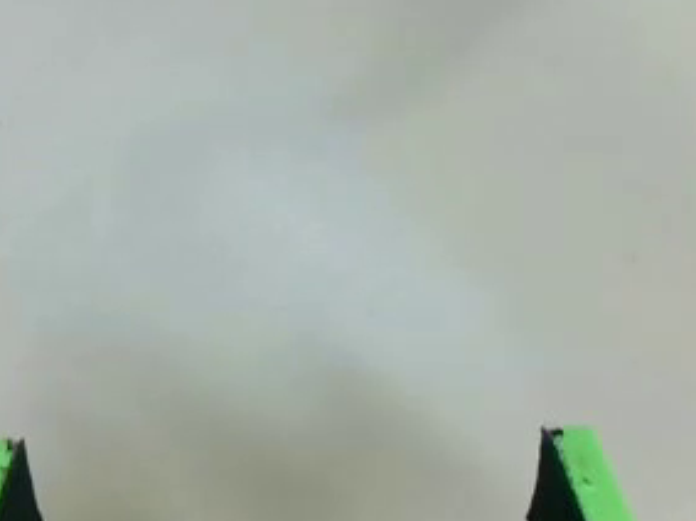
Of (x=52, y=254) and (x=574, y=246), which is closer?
(x=52, y=254)

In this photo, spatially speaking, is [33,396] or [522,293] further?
[522,293]

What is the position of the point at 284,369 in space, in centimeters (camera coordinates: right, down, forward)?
(-1.8, 3.1, 25.2)

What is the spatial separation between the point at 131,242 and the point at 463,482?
0.396 feet

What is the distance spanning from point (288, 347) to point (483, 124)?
0.296 feet

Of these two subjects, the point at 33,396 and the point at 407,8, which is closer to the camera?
the point at 33,396

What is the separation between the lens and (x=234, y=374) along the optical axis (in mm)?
248

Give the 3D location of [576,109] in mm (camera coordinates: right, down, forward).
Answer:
(74, -48, 280)

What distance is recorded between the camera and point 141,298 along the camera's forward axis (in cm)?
24.3

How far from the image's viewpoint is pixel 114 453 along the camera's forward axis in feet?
0.78

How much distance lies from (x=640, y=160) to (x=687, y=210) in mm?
24

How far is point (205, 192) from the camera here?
0.25 metres

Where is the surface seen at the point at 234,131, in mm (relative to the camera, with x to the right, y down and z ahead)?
(-32, -37, 252)

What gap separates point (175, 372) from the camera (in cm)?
24.4

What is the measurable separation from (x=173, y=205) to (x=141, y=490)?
8.1cm

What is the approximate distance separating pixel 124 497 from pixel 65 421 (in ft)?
0.09

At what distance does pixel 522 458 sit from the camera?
26.8cm

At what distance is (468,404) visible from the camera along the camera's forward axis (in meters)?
0.27

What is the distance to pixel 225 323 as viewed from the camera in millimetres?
248

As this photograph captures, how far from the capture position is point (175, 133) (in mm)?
248

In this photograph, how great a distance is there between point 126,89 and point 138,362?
77 mm
